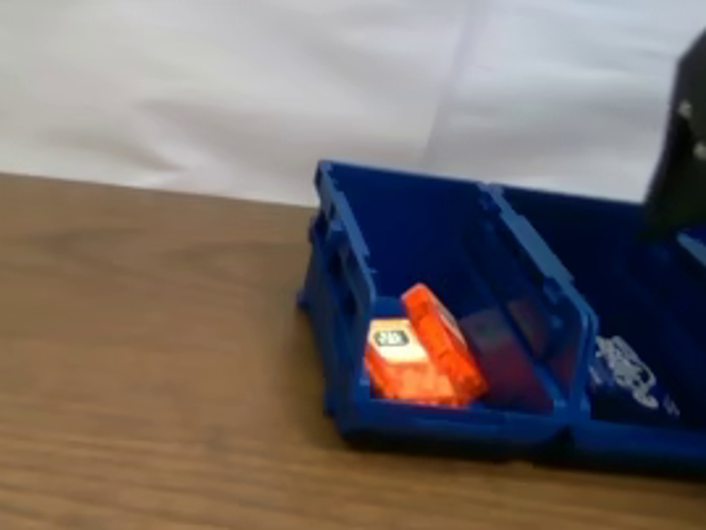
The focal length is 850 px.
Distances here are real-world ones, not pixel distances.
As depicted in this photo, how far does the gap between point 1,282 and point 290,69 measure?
0.800 ft

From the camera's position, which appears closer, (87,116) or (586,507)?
(586,507)

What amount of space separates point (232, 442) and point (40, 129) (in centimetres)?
29.9

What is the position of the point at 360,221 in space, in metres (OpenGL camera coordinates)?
(0.002, 0.024, -0.500)

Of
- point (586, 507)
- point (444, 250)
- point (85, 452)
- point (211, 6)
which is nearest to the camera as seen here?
point (85, 452)

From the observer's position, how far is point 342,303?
1.346ft

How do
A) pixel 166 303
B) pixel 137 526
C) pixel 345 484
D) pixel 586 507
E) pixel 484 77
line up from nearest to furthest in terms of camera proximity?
pixel 137 526, pixel 345 484, pixel 586 507, pixel 166 303, pixel 484 77

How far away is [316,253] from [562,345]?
0.468 ft

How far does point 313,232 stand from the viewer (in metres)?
0.489

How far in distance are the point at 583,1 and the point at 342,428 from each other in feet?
1.180

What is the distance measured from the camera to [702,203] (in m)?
0.366

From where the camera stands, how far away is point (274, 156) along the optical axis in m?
0.609

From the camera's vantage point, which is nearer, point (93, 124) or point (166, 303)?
point (166, 303)

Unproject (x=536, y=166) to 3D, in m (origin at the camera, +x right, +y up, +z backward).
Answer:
(0.127, 0.069, -0.657)

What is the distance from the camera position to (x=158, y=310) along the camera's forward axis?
467 millimetres

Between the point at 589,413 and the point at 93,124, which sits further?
the point at 93,124

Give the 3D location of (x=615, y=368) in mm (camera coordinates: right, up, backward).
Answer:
(128, -53, -458)

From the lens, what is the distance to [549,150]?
2.143 feet

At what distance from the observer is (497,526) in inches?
14.93

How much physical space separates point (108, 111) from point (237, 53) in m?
0.095

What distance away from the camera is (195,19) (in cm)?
55.4

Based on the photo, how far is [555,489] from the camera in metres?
0.413

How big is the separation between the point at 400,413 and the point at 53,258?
0.238m
